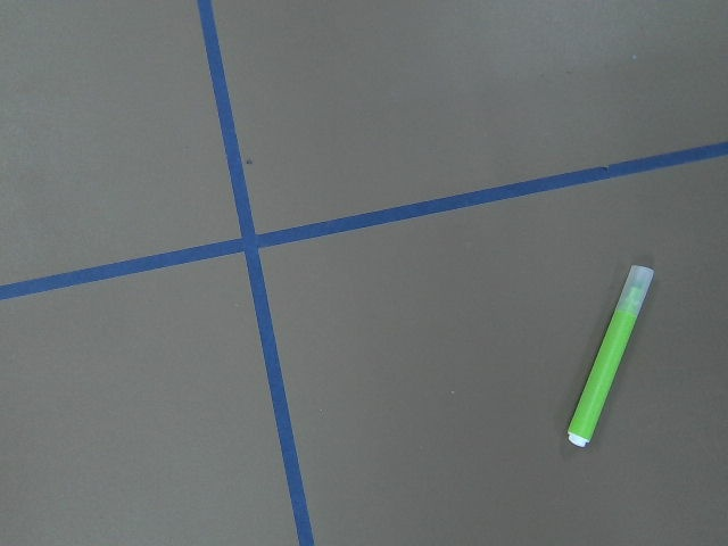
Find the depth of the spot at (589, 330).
Depth: 0.385 m.
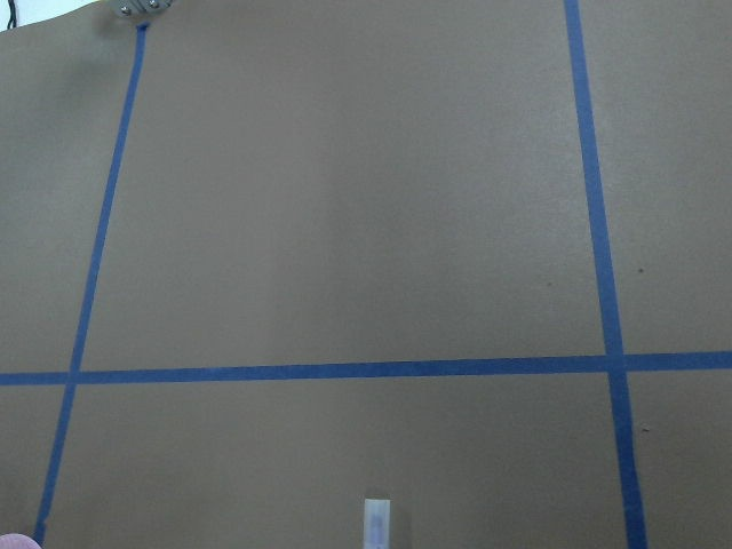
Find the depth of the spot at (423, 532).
Depth: 0.314 m.
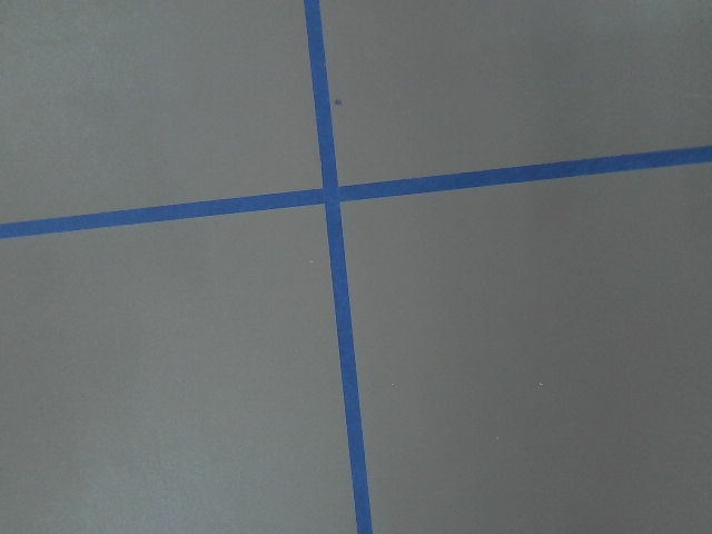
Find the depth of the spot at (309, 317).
Depth: 0.344 m.
